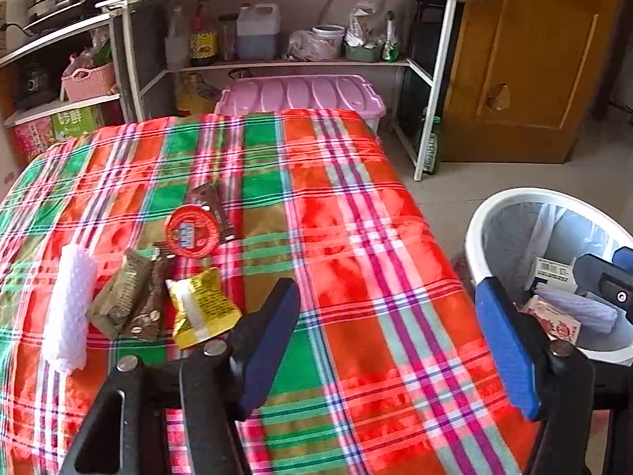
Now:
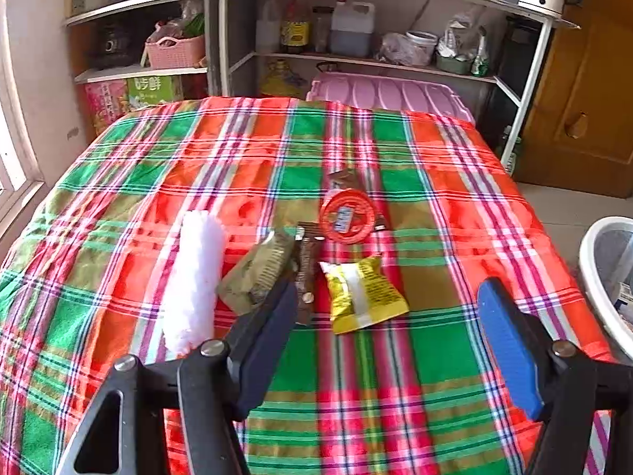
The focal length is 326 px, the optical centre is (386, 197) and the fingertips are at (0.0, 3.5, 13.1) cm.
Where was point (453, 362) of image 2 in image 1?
[292, 374]
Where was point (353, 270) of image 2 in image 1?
[186, 286]
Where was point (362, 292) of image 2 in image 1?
[195, 307]
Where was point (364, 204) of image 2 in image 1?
[203, 218]
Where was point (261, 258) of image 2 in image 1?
[120, 282]
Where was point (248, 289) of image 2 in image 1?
[106, 312]
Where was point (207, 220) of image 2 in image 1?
[77, 252]
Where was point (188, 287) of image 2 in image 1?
[59, 316]
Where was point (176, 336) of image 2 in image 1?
[56, 360]
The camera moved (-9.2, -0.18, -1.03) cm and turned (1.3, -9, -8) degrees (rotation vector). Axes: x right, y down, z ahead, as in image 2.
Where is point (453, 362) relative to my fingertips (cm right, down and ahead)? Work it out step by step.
In image 1: (292, 374)
Lens distortion: too large to triangulate
Estimated depth ~ 19.5 cm
Right of the camera ~ 4.5 cm
Down from the camera ~ 11.0 cm
Offset = (right, down, depth) - fingertips = (4.5, 11.0, 19.5) - (0.0, 3.5, 13.1) = (4.5, 7.5, 6.4) cm
If I closed now, would that point be between the fingertips? no
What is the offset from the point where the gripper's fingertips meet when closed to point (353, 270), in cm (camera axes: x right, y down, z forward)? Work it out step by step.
In image 1: (186, 286)
Lens distortion: too large to triangulate
Estimated depth ~ 21.6 cm
Right of the camera = (x - centre x) * depth / focal length = (353 - 386) * 21.6 / 326 = -2.2 cm
Down from the camera = (y - centre y) * depth / focal length = (270 - 197) * 21.6 / 326 = 4.8 cm
Offset = (right, down, depth) - fingertips = (-2.2, 4.8, 21.6) - (0.0, 3.5, 13.1) = (-2.2, 1.3, 8.5) cm
If I closed now, would that point be between the fingertips? no
